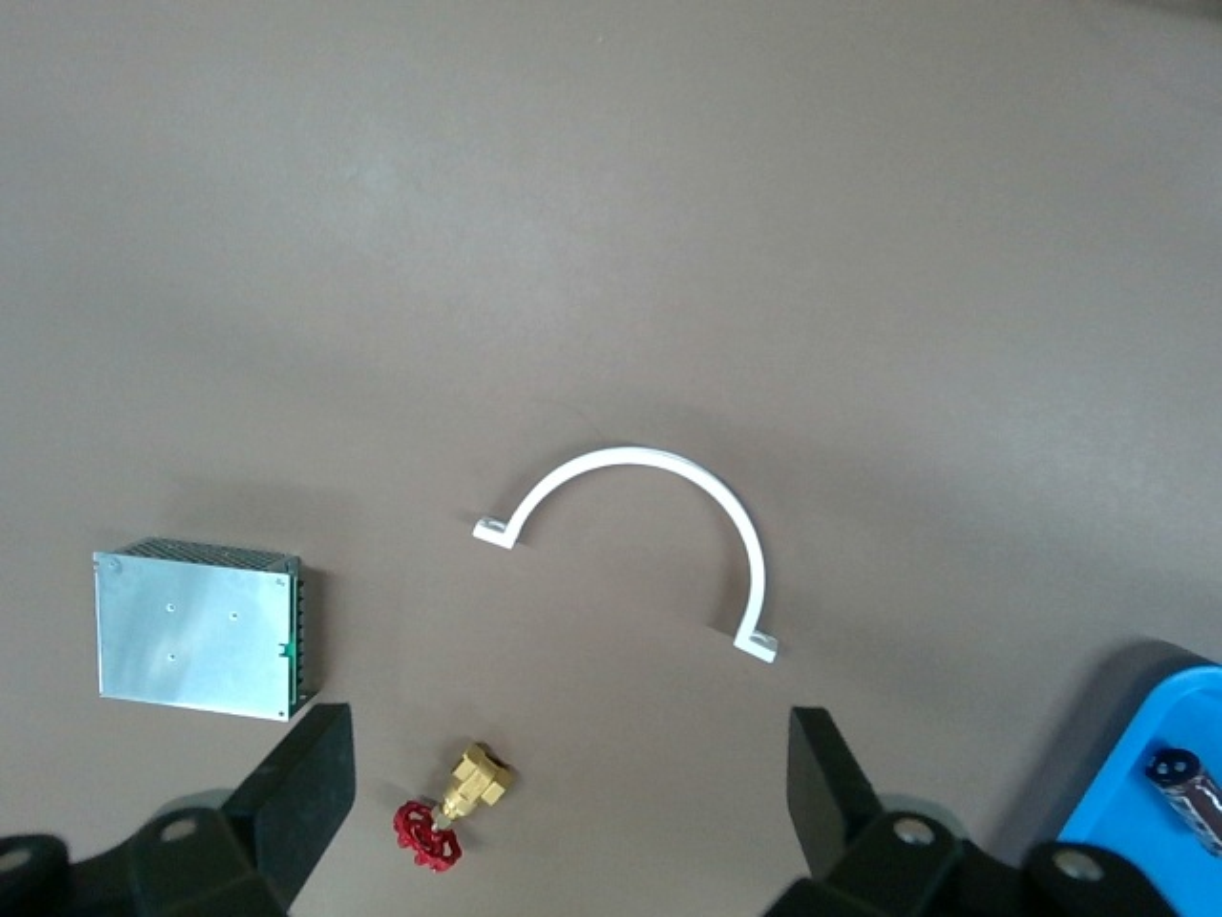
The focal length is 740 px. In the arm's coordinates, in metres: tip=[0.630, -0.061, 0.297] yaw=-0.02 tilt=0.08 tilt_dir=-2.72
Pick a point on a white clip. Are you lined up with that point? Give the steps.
White clip: at (499, 533)
Going straight down, the gripper lands at: (638, 506)
Offset right in the image ≈ -0.084 m
Offset up in the image ≈ -0.013 m
Image right, in the arm's axes = (cos(yaw), sin(yaw)) = (cos(-0.02), sin(-0.02)) = (1.000, -0.020)
Image up, in the arm's axes = (-sin(yaw), cos(yaw)) = (0.020, 1.000)
Move = offset right × image right + offset up × image up = -0.084 × (1.000, -0.020) + (-0.013) × (0.020, 1.000) = (-0.084, -0.011) m
New position = tip + move = (0.630, -0.061) + (-0.084, -0.011) = (0.546, -0.072) m
Length of the move = √((-0.084)² + (-0.011)²) = 0.085 m
Lined up (within 0.02 m)? 0.085 ≥ 0.02, so no
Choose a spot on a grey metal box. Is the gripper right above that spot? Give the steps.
Grey metal box: at (197, 619)
Going straight down, the gripper lands at: (638, 506)
Offset right in the image ≈ -0.277 m
Offset up in the image ≈ -0.067 m
Image right, in the arm's axes = (cos(yaw), sin(yaw)) = (cos(-0.02), sin(-0.02)) = (1.000, -0.020)
Image up, in the arm's axes = (-sin(yaw), cos(yaw)) = (0.020, 1.000)
Move = offset right × image right + offset up × image up = -0.277 × (1.000, -0.020) + (-0.067) × (0.020, 1.000) = (-0.278, -0.061) m
New position = tip + move = (0.630, -0.061) + (-0.278, -0.061) = (0.352, -0.122) m
Length of the move = √((-0.278)² + (-0.061)²) = 0.285 m
Lined up (within 0.02 m)? 0.285 ≥ 0.02, so no
